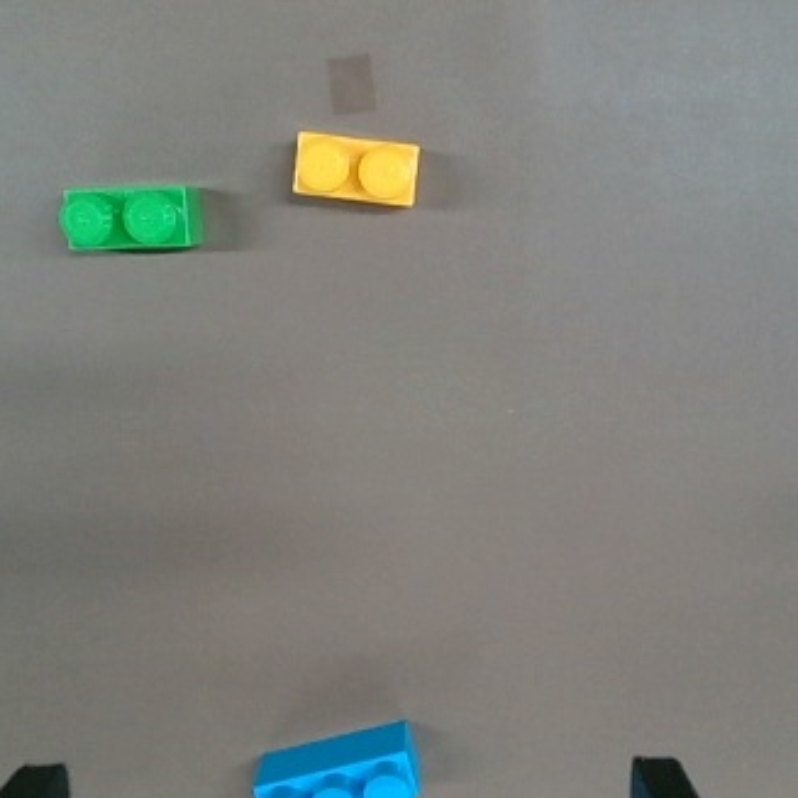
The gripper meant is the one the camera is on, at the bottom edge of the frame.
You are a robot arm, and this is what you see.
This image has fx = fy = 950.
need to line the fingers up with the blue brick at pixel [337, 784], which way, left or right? left
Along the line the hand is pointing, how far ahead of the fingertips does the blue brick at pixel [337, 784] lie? 14.8 in
